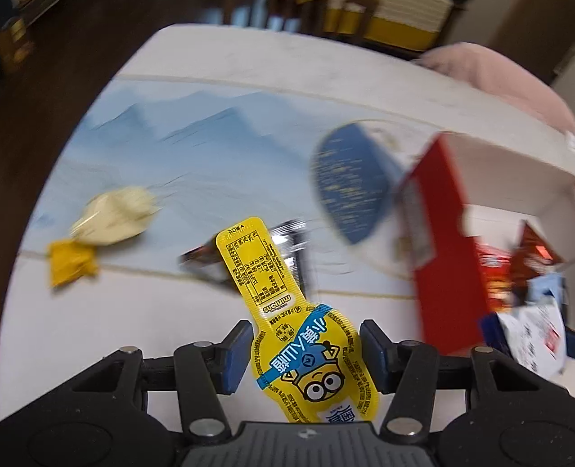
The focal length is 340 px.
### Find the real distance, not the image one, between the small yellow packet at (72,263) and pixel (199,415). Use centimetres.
Just about 26.6 centimetres.

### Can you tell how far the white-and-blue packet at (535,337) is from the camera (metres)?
Looks like 0.157 metres.

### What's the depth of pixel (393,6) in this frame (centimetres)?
Depth: 153.5 centimetres.

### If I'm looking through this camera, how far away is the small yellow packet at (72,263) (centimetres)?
The camera is 26.2 centimetres from the small yellow packet at (72,263).

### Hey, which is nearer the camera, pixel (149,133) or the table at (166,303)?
I'd say the table at (166,303).

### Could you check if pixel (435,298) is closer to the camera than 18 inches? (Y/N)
Y

